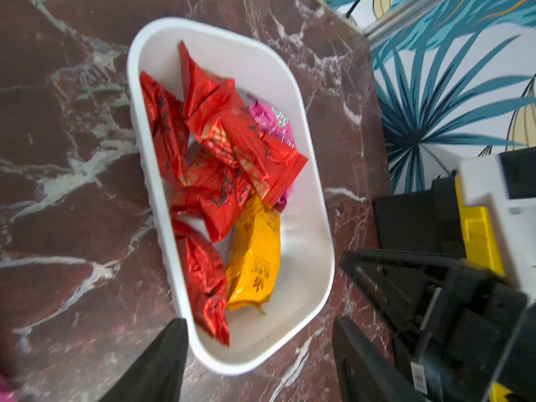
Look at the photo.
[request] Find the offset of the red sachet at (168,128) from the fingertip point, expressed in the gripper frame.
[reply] left 0.068 m, up 0.054 m, forward 0.113 m
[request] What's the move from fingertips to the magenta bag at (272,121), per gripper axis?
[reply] right 0.013 m, up 0.050 m, forward 0.166 m
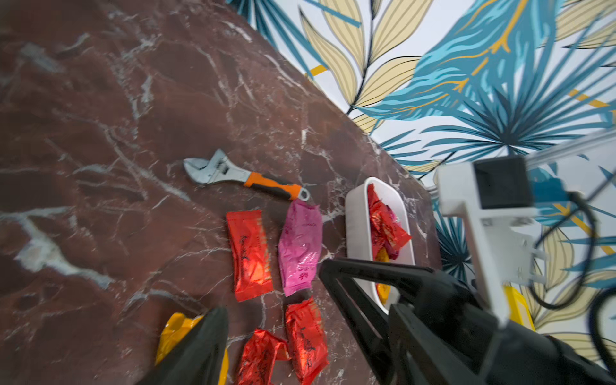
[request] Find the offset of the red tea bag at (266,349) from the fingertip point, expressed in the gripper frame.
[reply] left 0.047 m, down 0.176 m, forward 0.082 m
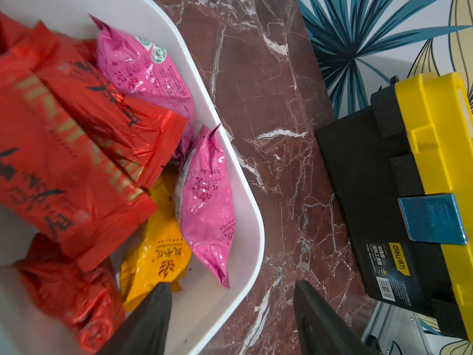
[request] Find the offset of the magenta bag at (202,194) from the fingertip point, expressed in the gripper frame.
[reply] left 0.021 m, up 0.014 m, forward 0.058 m
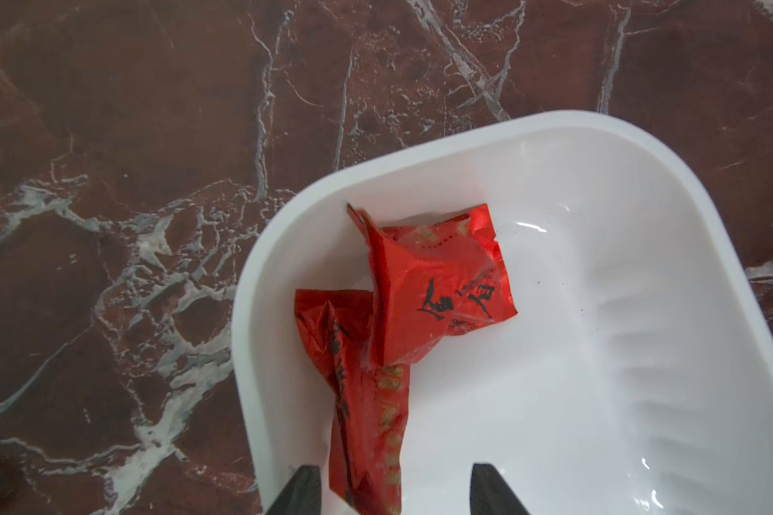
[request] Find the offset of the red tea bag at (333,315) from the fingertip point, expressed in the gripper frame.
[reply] left 0.024 m, up 0.019 m, forward 0.051 m
